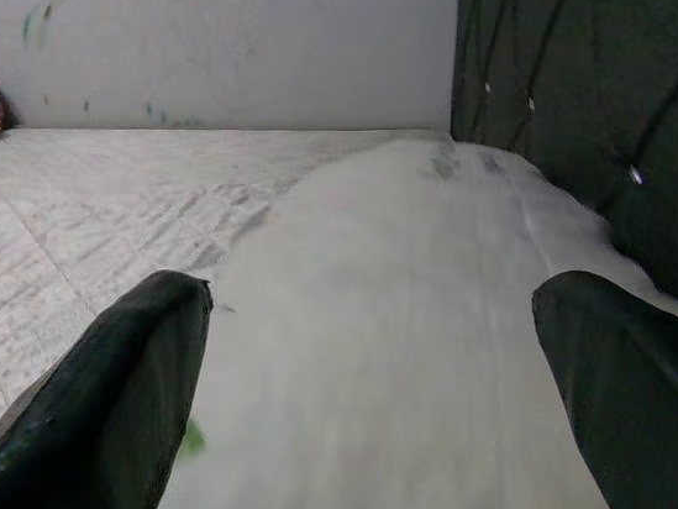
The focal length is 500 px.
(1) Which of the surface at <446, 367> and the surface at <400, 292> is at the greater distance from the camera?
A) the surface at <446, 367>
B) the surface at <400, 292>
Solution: B)
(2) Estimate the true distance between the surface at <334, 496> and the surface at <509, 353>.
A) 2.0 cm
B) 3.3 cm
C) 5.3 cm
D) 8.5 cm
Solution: D)
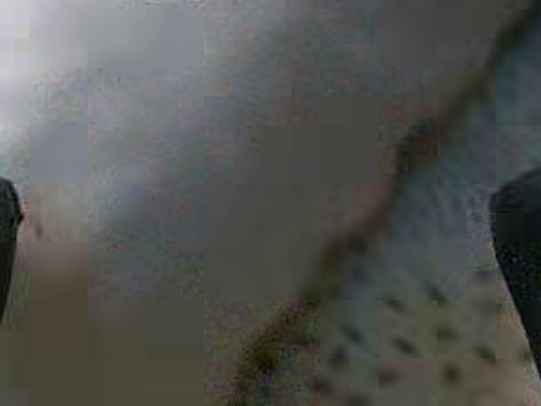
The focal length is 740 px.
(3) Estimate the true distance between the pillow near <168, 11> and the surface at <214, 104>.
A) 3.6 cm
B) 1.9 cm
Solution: B)
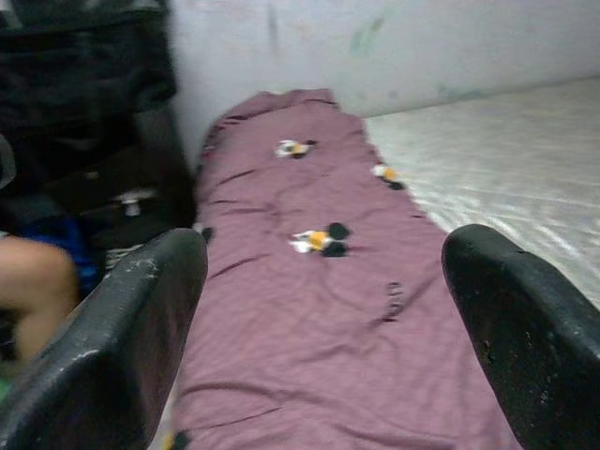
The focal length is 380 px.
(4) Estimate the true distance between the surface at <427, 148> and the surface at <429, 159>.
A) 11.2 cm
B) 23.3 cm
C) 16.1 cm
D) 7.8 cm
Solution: D)
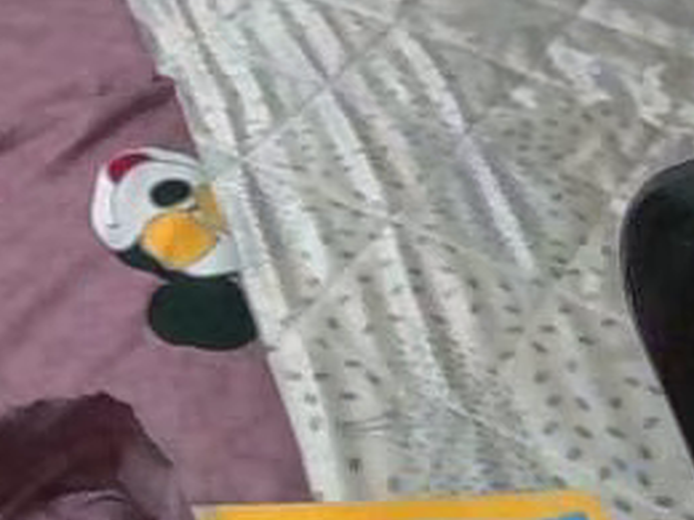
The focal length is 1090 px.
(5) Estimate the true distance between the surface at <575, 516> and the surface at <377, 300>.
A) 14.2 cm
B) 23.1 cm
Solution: A)
